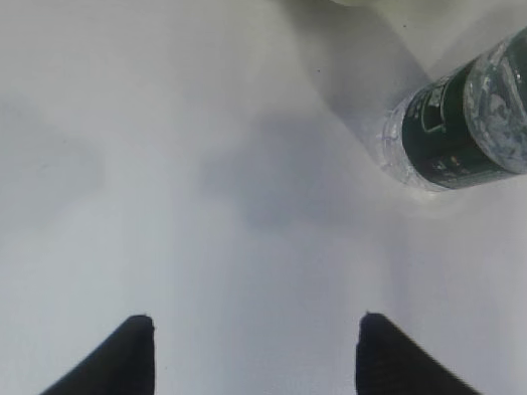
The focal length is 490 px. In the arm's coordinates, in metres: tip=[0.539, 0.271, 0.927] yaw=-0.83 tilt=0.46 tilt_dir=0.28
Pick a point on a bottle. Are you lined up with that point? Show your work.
Bottle: pixel (492, 121)
Spot straight below the gripper: (196, 291)
Gap right in the image ≈ 0.102 m
Gap up in the image ≈ 0.073 m
Image right, in the arm's axes = (cos(yaw), sin(yaw)) = (cos(-0.83), sin(-0.83)) = (0.675, -0.738)
Image up, in the arm's axes = (-sin(yaw), cos(yaw)) = (0.738, 0.675)
Move = gap right * image right + gap up * image up = 0.102 * (0.675, -0.738) + 0.073 * (0.738, 0.675) = (0.123, -0.026) m
Target = tip + move = (0.539, 0.271) + (0.123, -0.026) = (0.662, 0.245) m
Distance to move = sqrt(0.123^2 + (-0.026)^2) = 0.126 m
Lined up (within 0.02 m)? 0.126 >= 0.02, so no
